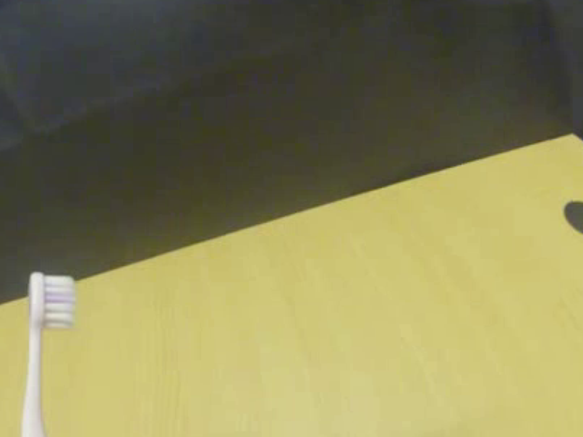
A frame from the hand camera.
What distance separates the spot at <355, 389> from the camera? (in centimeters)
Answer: 32.2 centimeters.
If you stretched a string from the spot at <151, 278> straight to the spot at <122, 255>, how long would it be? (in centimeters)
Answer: 7.7 centimeters.
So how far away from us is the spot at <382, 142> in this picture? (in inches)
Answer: 19.9 inches.
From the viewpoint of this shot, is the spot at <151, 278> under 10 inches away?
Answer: No.
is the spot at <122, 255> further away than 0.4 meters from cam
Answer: Yes.
